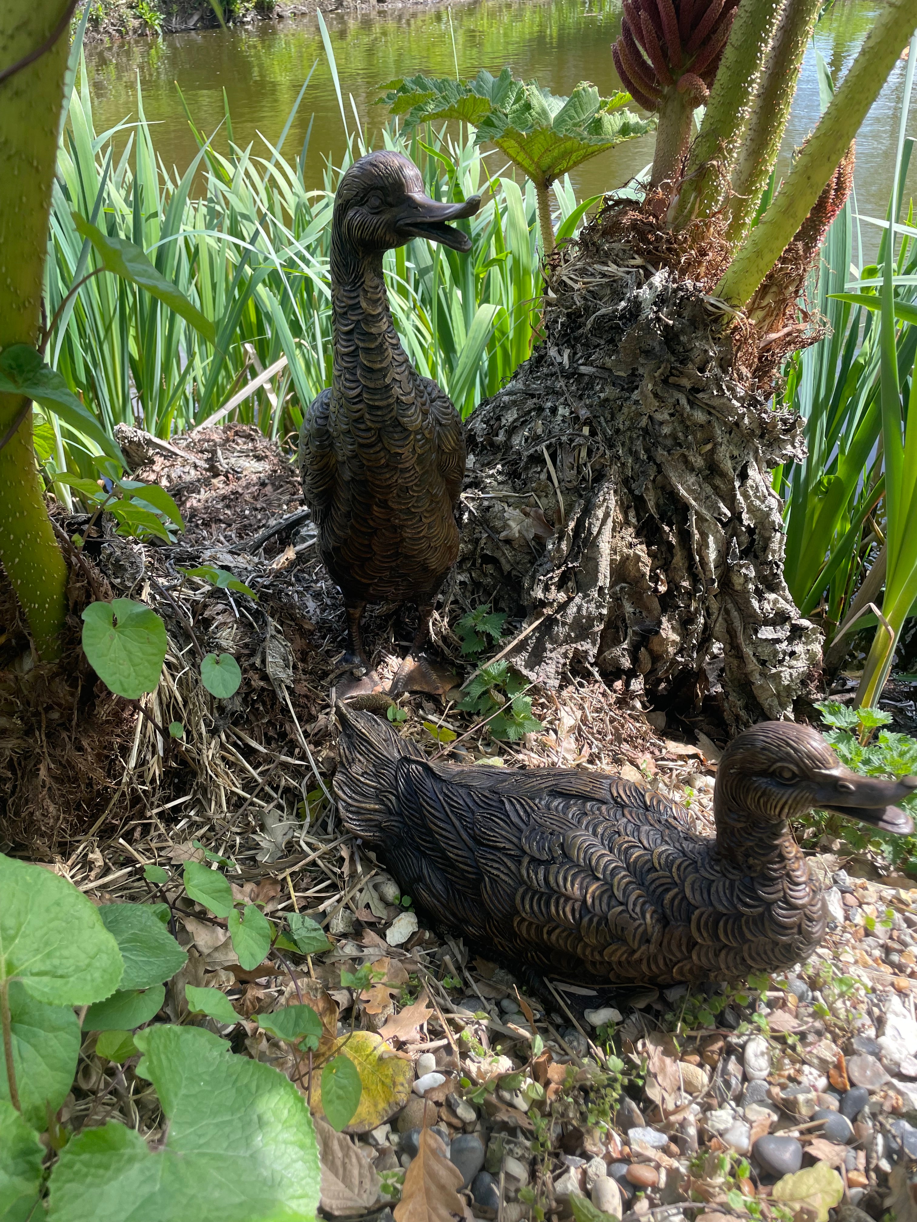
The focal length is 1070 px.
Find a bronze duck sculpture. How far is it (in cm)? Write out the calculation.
Position in the image: (380, 418)
Opposite edges: (380, 154), (395, 693)
Size in pixels = sqrt((395 - 380)^2 + (693 - 154)^2) = 539 px
Real size: about 41.0 cm
Distance = focal length * real size / size in pixels = 1070 * 41.0 / 539 = 81.4 cm
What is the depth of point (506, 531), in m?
1.018
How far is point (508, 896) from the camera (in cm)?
73.9
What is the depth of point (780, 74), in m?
0.877
